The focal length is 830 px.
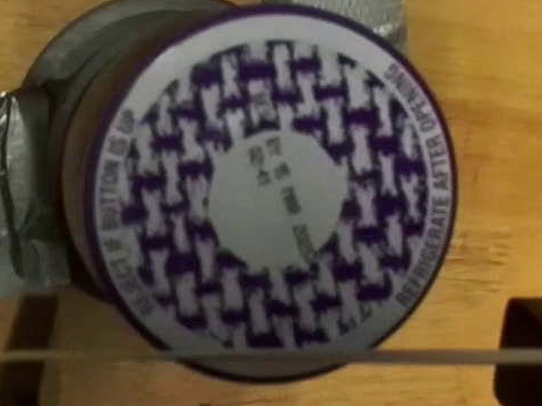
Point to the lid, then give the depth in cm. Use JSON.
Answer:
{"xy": [280, 197], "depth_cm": 14.2}

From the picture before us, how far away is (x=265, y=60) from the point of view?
13.9cm

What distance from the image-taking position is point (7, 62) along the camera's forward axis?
0.259m

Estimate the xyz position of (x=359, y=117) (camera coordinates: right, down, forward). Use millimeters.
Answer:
(14, -14, 144)

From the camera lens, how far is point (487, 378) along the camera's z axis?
1.033ft

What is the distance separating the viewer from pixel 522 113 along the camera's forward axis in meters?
0.306

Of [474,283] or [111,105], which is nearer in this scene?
[111,105]

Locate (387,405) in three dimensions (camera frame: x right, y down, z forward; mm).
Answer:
(40, 72, 307)

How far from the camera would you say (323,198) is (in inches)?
5.69

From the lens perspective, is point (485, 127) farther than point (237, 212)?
Yes

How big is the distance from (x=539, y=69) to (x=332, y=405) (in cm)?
13.6

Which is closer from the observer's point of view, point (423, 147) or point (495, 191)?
point (423, 147)

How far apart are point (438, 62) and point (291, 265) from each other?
0.558 ft

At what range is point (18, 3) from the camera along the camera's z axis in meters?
0.258

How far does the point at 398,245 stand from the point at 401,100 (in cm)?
2.5

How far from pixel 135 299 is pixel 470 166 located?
190 millimetres

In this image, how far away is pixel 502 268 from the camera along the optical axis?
31.1 cm

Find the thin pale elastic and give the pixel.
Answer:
(471,355)

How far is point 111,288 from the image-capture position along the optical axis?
13.7cm
